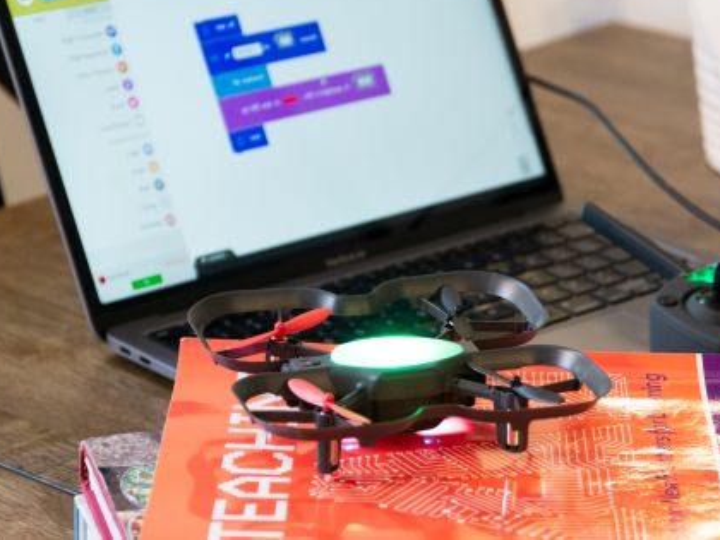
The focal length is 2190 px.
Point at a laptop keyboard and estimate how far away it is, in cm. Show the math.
Pixel: (515, 252)
Edge pixels: (155, 338), (645, 266)
Size in the image = √((645 - 155)² + (338 - 266)²) = 495 px
True size ≈ 24.4 cm
Distance from the camera = focal length · true size / size in the image = 2190 · 24.4 / 495 = 108.0 cm
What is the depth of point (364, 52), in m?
1.12
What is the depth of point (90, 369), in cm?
101.6
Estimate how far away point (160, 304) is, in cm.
104.0
